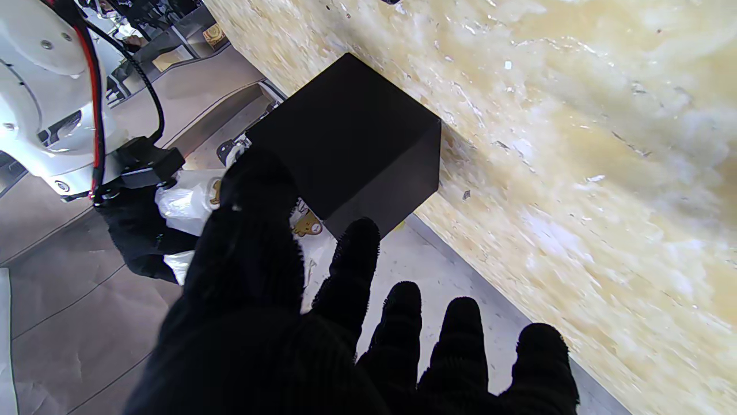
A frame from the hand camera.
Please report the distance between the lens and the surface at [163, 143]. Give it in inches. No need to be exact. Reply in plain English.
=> Estimated at 34 inches.
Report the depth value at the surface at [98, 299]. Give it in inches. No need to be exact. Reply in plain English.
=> Its depth is about 26 inches.
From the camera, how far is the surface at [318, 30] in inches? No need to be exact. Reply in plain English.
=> I'd say 15 inches.
